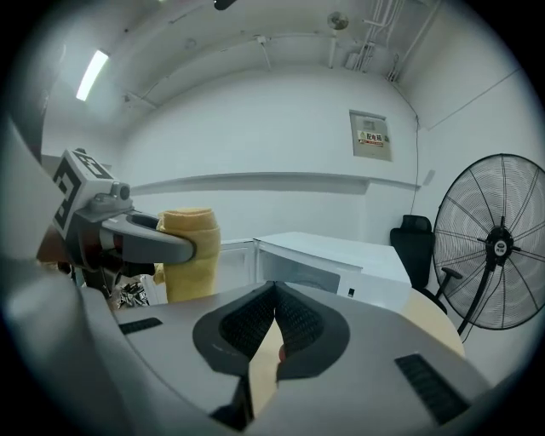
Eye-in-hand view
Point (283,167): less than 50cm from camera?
no

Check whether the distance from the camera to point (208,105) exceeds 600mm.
yes

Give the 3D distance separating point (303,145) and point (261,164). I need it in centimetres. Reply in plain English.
In the real scene, point (303,145) and point (261,164) are separated by 45cm, point to point.

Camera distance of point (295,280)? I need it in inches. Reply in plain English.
The distance from the camera to point (295,280) is 21in.

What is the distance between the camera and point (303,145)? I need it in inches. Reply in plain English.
The depth of point (303,145) is 44in.

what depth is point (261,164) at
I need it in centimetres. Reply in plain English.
Seen from the camera, point (261,164) lies at a depth of 120cm.

